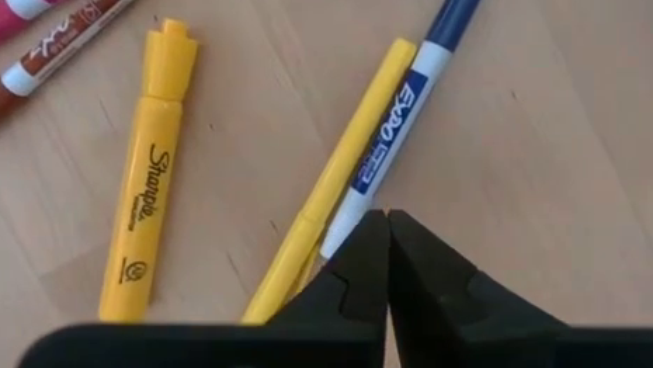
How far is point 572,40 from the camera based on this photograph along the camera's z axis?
0.158 m

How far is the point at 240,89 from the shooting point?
177 millimetres

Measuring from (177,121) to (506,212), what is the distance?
0.428 feet

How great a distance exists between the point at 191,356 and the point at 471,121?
0.153 meters

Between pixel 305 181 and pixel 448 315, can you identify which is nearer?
pixel 448 315

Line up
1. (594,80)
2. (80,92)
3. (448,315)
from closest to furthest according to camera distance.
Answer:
(448,315) → (594,80) → (80,92)

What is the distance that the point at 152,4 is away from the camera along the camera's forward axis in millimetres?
176

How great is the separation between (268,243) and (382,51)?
8.8 centimetres

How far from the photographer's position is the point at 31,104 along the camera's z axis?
19.0cm

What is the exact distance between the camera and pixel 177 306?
19.8 centimetres

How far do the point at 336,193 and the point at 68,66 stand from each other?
0.394ft

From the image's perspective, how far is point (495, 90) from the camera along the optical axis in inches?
6.49

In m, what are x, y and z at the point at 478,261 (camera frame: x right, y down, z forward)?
(0.060, 0.030, 0.178)

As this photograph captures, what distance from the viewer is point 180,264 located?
0.638ft

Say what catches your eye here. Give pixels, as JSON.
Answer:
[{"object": "blue-capped marker", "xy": [346, 226]}]

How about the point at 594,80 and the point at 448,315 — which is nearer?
the point at 448,315

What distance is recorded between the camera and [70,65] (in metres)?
0.185

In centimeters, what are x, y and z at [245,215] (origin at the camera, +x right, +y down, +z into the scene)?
(-3.3, 1.3, 18.7)
